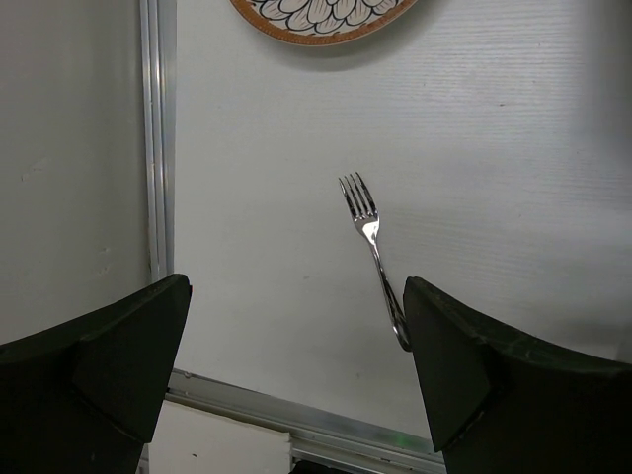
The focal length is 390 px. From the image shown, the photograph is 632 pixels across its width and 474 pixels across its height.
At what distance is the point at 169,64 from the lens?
0.404 meters

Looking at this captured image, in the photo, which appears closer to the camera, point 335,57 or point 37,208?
point 335,57

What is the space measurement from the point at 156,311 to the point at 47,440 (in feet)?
0.161

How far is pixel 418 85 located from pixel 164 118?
0.890ft

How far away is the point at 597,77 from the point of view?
0.270 meters

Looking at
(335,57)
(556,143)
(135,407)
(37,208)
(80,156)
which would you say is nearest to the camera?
(135,407)

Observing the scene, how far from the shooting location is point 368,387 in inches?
14.44

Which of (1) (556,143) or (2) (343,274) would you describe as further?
(2) (343,274)

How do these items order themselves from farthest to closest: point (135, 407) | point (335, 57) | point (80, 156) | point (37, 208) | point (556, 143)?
1. point (80, 156)
2. point (37, 208)
3. point (335, 57)
4. point (556, 143)
5. point (135, 407)

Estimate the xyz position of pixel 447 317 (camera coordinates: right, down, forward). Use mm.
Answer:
(36, 20, 99)

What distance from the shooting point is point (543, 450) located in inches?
2.43

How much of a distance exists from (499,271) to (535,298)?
34 mm

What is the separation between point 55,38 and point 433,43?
0.347 metres

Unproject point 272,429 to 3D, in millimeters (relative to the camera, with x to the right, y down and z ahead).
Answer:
(-40, 205, 419)

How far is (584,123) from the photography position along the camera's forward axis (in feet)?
0.907

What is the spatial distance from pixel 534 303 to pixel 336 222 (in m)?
0.175

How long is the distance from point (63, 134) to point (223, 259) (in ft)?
0.662

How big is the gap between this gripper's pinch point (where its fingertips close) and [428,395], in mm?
61

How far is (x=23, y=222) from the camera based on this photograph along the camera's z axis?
1.170 feet

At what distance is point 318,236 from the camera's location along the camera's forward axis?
0.362m

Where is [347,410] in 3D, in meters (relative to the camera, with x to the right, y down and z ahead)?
(0.038, 0.166, 0.378)

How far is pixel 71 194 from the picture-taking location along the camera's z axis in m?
0.398

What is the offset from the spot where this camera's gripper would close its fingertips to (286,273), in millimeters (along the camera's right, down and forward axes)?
(-16, 15, 230)

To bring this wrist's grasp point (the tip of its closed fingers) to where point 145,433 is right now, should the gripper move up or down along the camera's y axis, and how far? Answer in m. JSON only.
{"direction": "down", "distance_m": 0.039}

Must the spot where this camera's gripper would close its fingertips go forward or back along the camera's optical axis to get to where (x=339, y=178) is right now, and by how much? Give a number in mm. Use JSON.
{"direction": "forward", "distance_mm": 197}

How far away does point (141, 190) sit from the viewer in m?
0.467

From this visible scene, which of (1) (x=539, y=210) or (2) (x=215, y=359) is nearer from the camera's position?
(1) (x=539, y=210)
